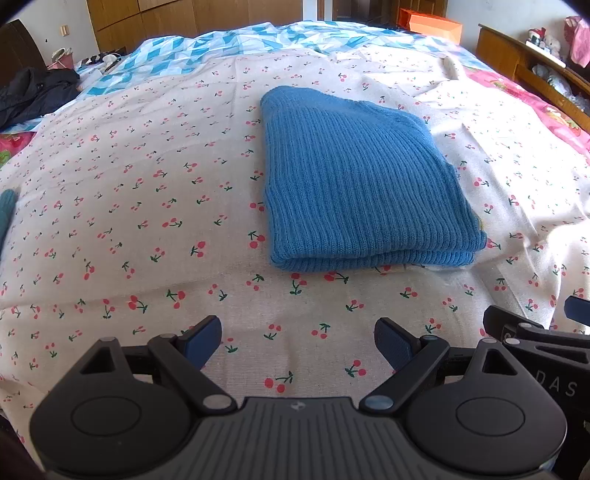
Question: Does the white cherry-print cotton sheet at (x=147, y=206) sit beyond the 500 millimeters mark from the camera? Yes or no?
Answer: no

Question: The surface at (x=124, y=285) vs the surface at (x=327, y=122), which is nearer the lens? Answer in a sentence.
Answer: In the depth comparison of the surface at (x=124, y=285) and the surface at (x=327, y=122), the closer one is the surface at (x=124, y=285).

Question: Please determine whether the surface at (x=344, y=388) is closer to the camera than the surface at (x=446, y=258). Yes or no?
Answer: yes

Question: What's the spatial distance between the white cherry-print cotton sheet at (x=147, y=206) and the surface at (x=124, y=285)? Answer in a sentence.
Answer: distance from the white cherry-print cotton sheet at (x=147, y=206) to the surface at (x=124, y=285) is roughly 85 millimeters

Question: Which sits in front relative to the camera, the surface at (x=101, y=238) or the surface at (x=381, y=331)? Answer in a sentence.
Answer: In this photo, of the surface at (x=101, y=238) and the surface at (x=381, y=331), the one closer to the camera is the surface at (x=381, y=331).

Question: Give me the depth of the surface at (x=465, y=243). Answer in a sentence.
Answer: The distance between the lens and the surface at (x=465, y=243) is 174 millimeters.

